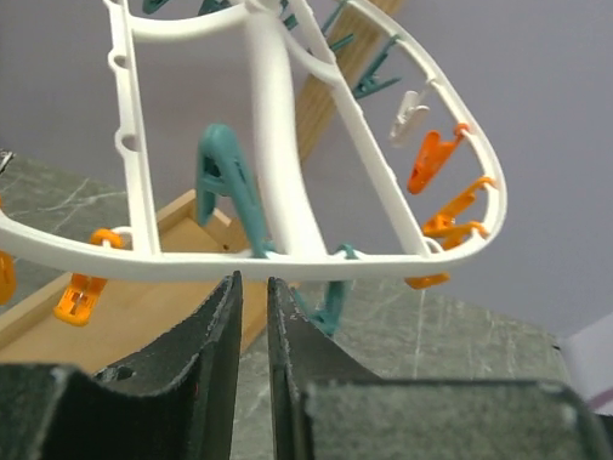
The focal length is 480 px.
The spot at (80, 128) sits 70.0 centimetres from the camera.
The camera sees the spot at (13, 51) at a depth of 61.2 centimetres.
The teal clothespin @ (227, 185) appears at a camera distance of 19.1 centimetres.
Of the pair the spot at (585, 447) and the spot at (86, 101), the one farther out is the spot at (86, 101).
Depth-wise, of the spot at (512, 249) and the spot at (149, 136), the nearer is the spot at (149, 136).
